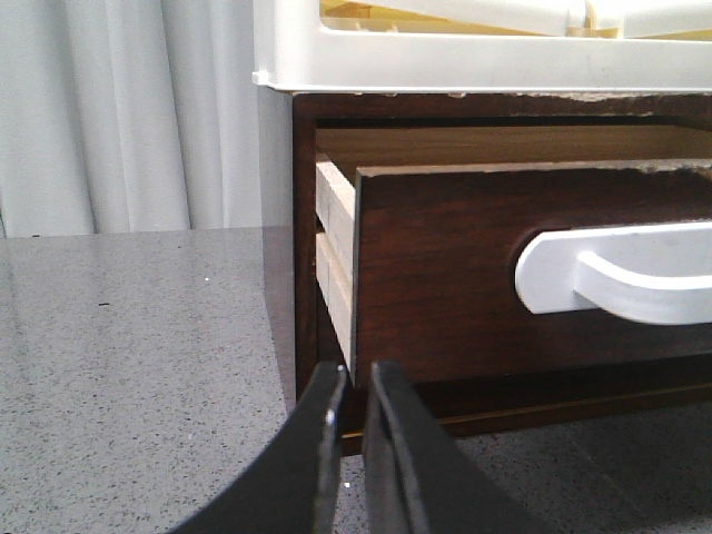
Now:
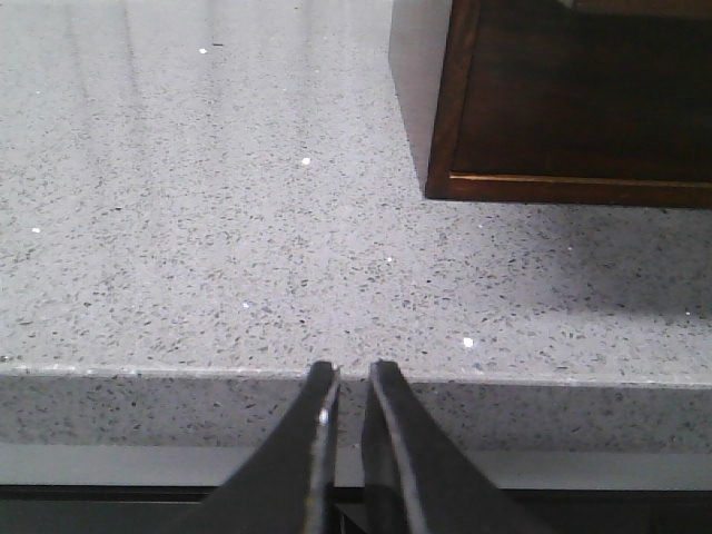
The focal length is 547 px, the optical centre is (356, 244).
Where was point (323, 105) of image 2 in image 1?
[205, 363]
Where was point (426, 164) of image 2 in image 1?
hidden
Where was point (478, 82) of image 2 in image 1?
hidden
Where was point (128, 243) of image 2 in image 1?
out of view
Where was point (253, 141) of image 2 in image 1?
[139, 421]
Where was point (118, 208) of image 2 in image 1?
out of view
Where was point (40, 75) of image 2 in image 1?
out of view
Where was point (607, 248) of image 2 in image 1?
hidden
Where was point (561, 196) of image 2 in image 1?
hidden
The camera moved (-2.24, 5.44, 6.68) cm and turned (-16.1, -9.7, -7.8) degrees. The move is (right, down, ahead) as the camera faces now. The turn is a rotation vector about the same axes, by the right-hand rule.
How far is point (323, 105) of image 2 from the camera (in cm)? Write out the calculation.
In image 1: (205, 363)
Lens distortion: small
Without the rotation = (205, 363) rotated by (16.1, 9.7, 7.8) degrees = (299, 192)
Parallax in y = 192 − 105 = 87 px
Pixels from centre = 192 − 244 = -52 px
Depth = (focal length × move down − pixels from centre × move ahead) ÷ parallax = (547 × 5.44 − (-52) × 6.68) ÷ 87 = (2975.68 − (-347.36)) ÷ 87 = 3323.04 ÷ 87 = 38.2 cm
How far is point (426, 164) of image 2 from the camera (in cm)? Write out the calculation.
In image 1: hidden, so can't triangulate
Depth by eye ≈ 27.6 cm
